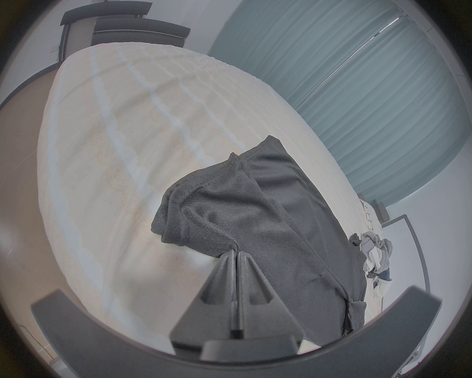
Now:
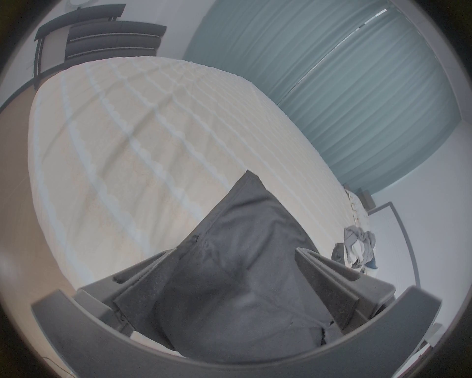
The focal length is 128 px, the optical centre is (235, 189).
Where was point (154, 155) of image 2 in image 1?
[173, 110]
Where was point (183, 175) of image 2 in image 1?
[200, 131]
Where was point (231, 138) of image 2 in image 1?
[251, 118]
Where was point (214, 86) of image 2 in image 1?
[235, 78]
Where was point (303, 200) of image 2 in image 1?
[322, 193]
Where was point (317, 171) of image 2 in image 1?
[334, 173]
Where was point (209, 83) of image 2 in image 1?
[230, 76]
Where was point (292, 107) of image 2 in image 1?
[309, 113]
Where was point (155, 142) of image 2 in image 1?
[176, 101]
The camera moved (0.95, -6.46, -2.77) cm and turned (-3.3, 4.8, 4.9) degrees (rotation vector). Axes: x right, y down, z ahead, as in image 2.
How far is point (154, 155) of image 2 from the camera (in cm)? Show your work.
Same point in image 1: (173, 110)
Lens distortion: too large to triangulate
Depth by eye ≈ 17.1 cm
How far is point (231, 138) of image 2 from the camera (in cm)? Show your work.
Same point in image 1: (251, 118)
Lens distortion: too large to triangulate
Depth by eye ≈ 30.6 cm
